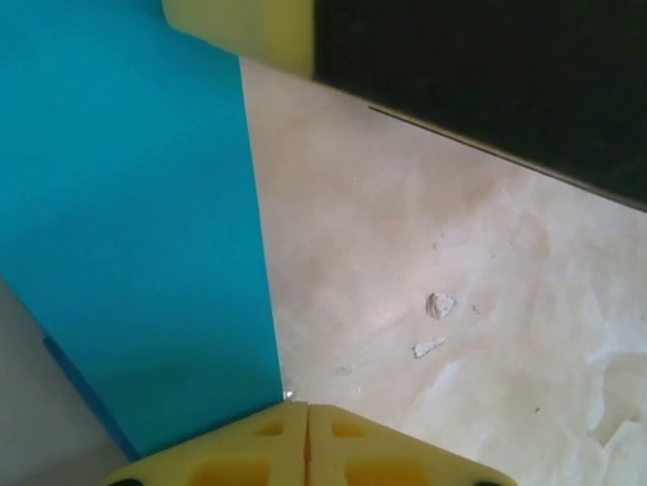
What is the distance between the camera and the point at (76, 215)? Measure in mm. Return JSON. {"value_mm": 71}
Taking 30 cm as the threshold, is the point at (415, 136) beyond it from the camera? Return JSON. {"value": false}
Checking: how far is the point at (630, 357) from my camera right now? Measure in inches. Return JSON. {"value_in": 7.2}
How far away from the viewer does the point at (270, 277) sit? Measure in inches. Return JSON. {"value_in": 3.7}
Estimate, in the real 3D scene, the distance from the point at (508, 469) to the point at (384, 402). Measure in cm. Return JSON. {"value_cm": 5.1}
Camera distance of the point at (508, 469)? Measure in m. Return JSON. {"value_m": 0.137}
